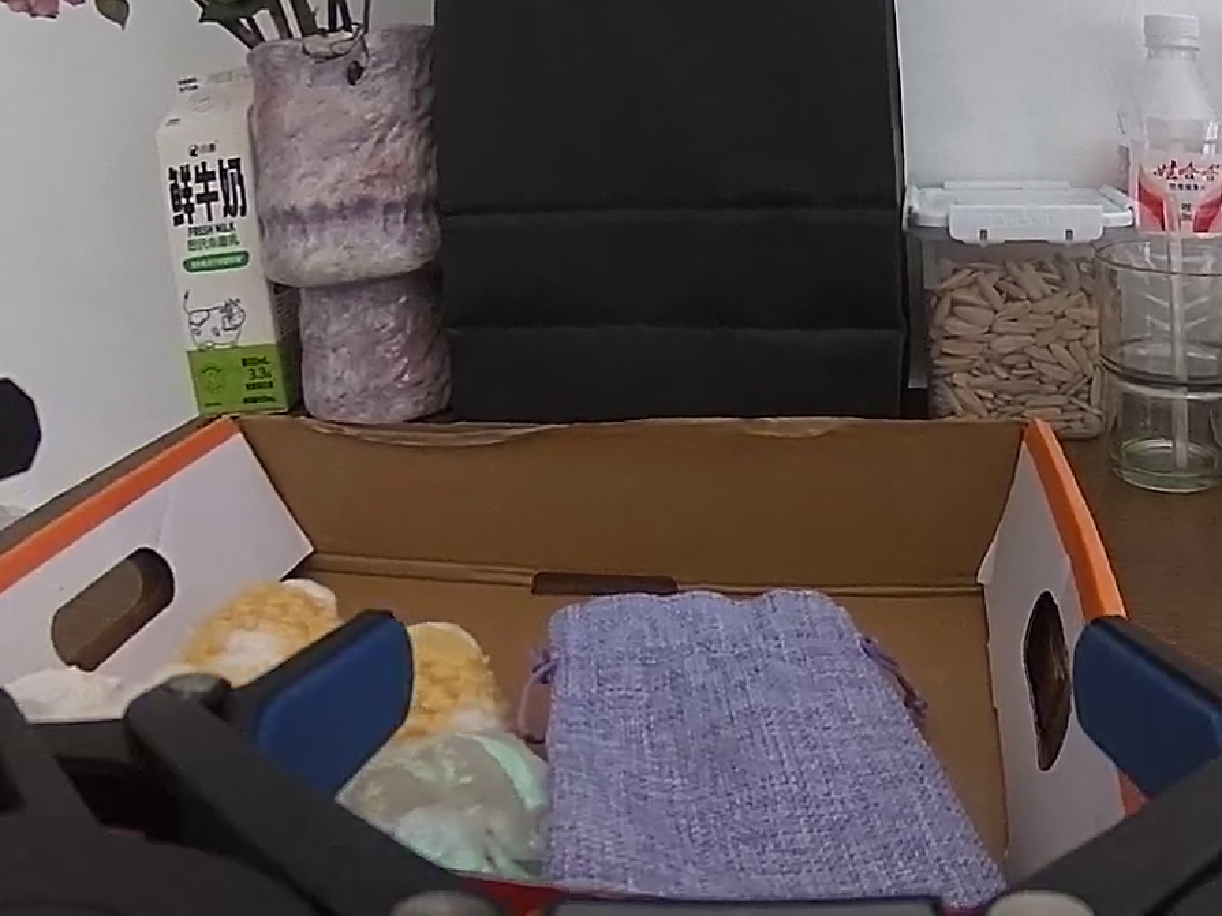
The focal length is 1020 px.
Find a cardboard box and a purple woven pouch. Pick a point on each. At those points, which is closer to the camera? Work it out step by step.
Cardboard box: pixel (952, 538), depth: about 36.5 cm
Purple woven pouch: pixel (725, 747), depth: about 23.2 cm
Comparison: 23.2 < 36.5
Answer: purple woven pouch
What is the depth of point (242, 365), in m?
0.618
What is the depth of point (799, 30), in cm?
47.5
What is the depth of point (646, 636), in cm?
27.5
